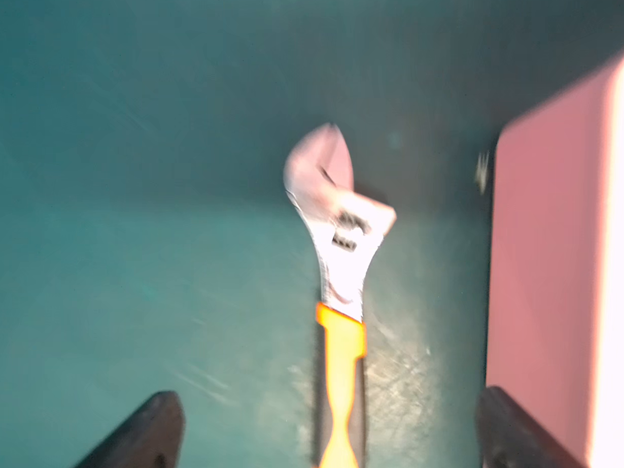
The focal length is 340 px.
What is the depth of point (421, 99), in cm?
17.9
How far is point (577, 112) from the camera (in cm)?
10.8
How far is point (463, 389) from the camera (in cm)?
18.8
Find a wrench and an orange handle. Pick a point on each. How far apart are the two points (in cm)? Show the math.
Wrench: pixel (348, 222), depth ≈ 17.7 cm
Orange handle: pixel (342, 427), depth ≈ 18.5 cm
Difference in the image plane ≈ 10.5 cm
Depth difference = 18.5 - 17.7 = 0.8 cm
Distance = √(difference in the image plane² + depth difference²) = √(10.5² + 0.8²) = 10.5 cm
